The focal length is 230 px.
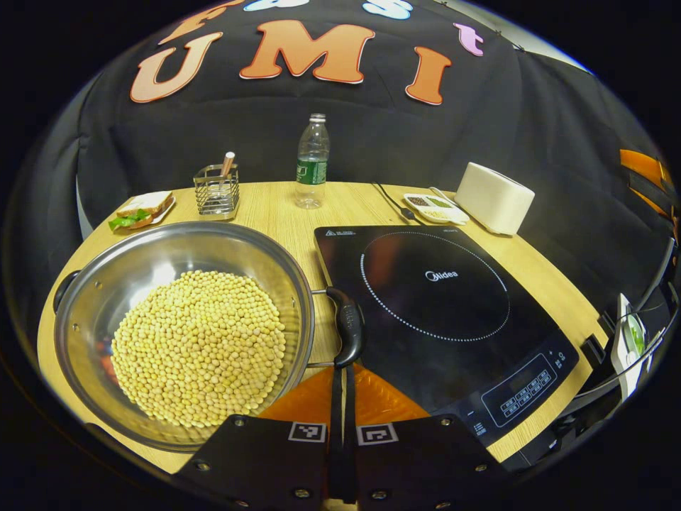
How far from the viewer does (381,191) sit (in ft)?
2.01

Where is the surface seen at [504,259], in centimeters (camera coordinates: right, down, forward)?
(35.6, 0.8, 40.0)

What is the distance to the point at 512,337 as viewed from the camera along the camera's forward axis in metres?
0.18

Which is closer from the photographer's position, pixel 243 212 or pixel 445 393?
pixel 445 393

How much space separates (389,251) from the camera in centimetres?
28.5

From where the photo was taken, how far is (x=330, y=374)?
0.376ft

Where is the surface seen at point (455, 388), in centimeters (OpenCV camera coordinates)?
(9.3, 12.2, 13.6)

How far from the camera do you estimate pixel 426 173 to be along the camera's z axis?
0.67 metres

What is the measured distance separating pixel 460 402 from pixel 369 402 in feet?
0.34

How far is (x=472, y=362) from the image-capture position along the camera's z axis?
15.8 cm

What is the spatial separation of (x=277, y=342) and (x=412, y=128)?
0.70 m

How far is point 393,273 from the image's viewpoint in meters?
0.25

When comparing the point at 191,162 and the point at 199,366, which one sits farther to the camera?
the point at 191,162

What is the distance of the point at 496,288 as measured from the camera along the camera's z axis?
24.8 cm

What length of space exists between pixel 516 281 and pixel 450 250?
122 millimetres

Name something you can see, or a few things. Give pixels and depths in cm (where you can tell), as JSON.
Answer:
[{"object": "steel pot", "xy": [101, 284]}, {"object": "water bottle", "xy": [312, 163]}, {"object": "wire holder", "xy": [216, 190]}, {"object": "wooden table", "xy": [272, 206], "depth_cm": 45.9}, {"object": "cable", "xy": [388, 199]}, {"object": "black induction cooktop", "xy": [442, 312], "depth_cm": 20.7}]

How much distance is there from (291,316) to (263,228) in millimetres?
239

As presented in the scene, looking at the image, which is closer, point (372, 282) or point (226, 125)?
point (372, 282)
